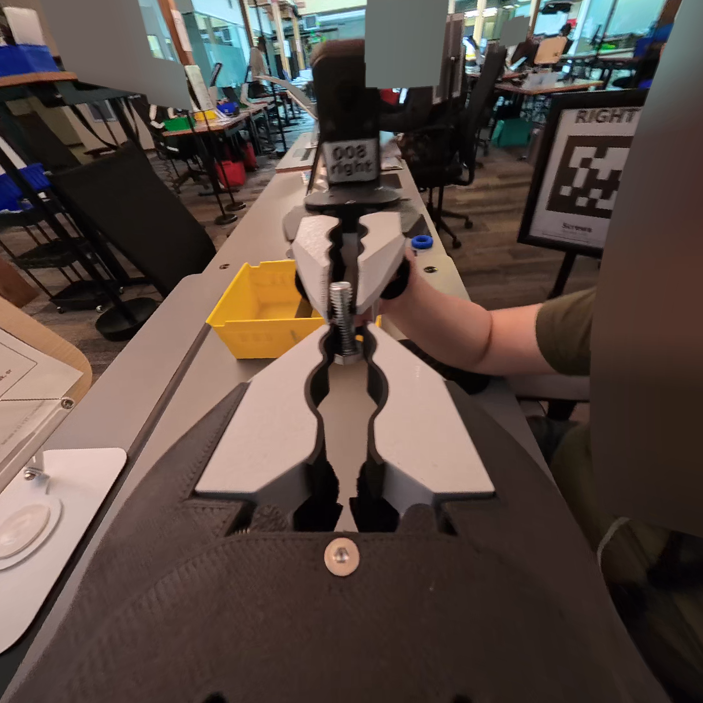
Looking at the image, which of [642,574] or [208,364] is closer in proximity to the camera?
[642,574]

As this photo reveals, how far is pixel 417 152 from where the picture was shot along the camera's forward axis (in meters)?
1.939

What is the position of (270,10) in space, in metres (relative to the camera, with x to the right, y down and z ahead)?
(-1.337, -5.654, 4.884)

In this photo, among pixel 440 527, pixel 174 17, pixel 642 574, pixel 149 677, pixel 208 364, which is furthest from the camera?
pixel 174 17

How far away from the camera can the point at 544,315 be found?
0.386 m

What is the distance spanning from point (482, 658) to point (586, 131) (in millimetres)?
843

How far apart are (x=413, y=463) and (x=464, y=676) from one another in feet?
0.114

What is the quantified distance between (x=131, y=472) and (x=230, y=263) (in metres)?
0.714

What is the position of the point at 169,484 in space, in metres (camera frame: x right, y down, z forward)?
(-0.041, 0.030, 0.066)

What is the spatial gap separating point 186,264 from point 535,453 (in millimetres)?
1163

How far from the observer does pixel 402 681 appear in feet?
0.125

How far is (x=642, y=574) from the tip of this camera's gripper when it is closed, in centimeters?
41.8

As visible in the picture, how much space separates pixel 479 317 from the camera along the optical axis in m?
0.443

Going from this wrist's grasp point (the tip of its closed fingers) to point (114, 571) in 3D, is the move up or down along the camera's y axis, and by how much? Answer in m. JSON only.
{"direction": "down", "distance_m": 0.053}

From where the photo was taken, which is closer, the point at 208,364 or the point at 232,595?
the point at 232,595

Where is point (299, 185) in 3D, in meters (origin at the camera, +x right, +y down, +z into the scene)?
(-0.268, -0.851, 1.514)

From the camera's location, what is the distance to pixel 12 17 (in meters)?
1.381

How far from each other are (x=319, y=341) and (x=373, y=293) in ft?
0.127

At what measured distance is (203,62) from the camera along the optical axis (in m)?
4.848

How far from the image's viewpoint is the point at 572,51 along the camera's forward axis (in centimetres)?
416.9

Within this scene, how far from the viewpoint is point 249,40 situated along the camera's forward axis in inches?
191.63

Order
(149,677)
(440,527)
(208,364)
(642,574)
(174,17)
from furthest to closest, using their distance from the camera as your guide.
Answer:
1. (174,17)
2. (208,364)
3. (642,574)
4. (440,527)
5. (149,677)

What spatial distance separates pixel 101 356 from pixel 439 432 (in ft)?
7.434

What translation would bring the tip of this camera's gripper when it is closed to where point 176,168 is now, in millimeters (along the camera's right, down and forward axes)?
(-2649, -2746, 4307)

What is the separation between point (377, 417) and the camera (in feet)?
0.273

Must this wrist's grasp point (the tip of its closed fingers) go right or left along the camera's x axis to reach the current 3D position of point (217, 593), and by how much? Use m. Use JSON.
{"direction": "left", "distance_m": 0.020}

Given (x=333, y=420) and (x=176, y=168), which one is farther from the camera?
(x=176, y=168)
